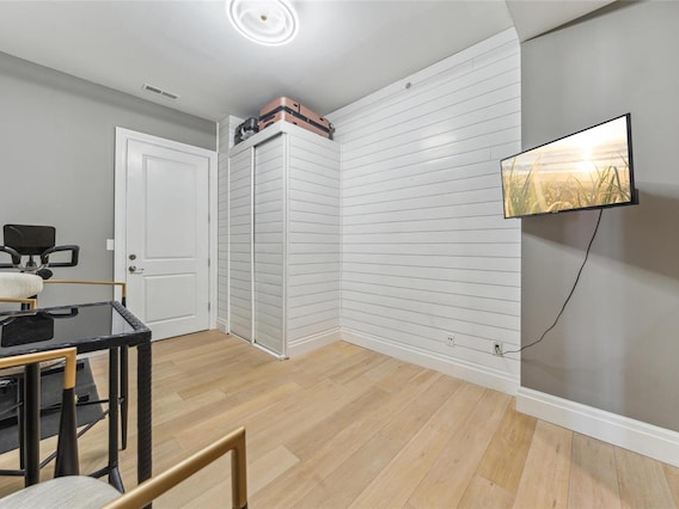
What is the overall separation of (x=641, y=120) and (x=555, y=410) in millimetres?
1735

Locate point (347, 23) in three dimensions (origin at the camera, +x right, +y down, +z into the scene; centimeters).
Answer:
(6, -166, 199)

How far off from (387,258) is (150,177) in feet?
9.15

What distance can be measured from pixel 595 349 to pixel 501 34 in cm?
227

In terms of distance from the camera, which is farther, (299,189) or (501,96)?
(299,189)

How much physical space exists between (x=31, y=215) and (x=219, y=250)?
1633mm

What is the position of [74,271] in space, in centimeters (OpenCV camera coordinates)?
(-253, 17, 280)

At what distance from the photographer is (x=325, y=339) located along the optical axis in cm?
306

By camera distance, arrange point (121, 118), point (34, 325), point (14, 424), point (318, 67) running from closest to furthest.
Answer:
point (34, 325) → point (14, 424) → point (318, 67) → point (121, 118)

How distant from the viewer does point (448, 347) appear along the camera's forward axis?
231 centimetres

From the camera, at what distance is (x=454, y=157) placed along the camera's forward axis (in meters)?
2.27

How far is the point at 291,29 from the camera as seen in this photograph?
188 cm

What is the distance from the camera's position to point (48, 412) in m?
1.68

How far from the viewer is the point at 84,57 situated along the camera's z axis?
2490mm

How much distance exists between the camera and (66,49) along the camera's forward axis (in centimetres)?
239

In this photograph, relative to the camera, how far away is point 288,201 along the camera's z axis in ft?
9.03

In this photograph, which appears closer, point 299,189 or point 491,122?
point 491,122

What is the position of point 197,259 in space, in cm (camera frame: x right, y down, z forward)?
(-177, 7, 358)

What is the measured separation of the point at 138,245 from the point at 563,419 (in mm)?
4013

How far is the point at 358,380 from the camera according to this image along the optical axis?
2256 mm

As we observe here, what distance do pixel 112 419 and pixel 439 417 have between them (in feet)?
5.77

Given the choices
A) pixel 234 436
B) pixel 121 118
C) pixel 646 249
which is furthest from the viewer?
pixel 121 118

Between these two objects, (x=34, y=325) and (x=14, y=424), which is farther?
(x=14, y=424)
